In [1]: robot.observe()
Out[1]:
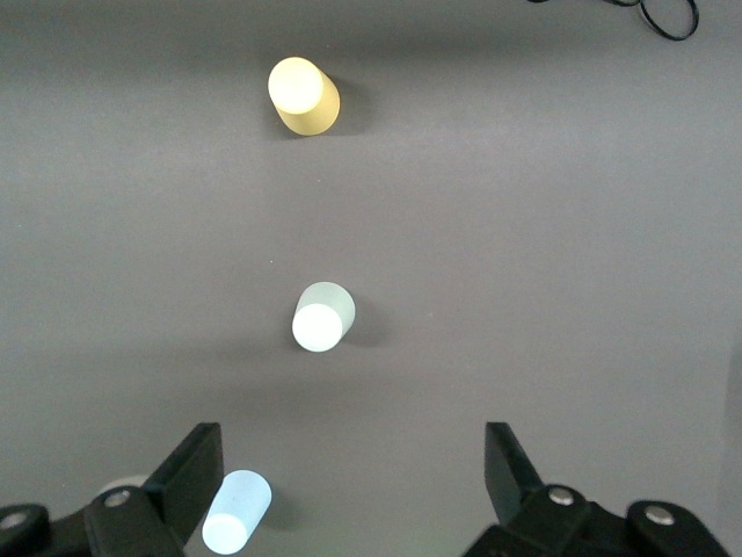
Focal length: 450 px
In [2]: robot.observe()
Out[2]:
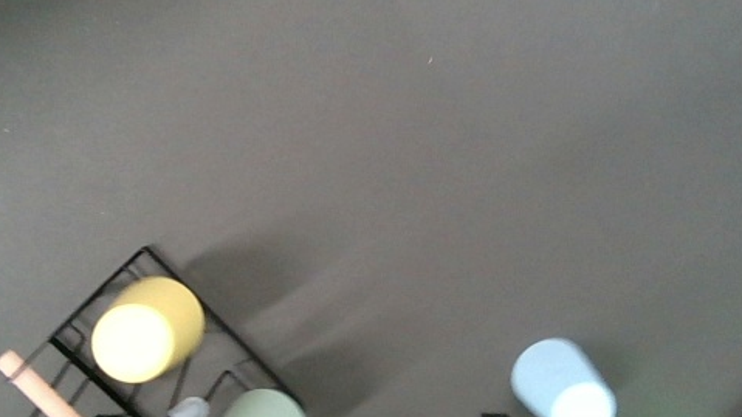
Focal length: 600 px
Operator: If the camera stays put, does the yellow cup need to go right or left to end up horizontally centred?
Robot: right
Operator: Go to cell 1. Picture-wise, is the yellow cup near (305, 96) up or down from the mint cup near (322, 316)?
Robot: up
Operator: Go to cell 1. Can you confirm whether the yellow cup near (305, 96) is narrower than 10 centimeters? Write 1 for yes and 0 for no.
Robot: 1
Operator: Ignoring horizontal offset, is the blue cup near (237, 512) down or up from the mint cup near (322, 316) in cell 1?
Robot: down
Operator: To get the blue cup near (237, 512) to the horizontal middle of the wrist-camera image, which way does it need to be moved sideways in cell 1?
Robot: right
